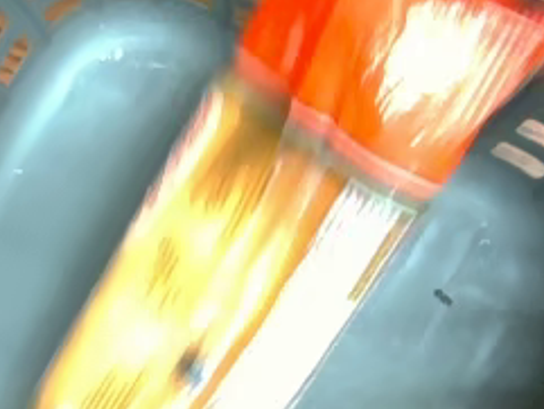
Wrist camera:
distance camera to pixel (102, 258) ... 11.8 in.
depth reading for pixel (91, 80) ... 12.2 in.
pixel (531, 276) distance to camera ... 11.4 in.
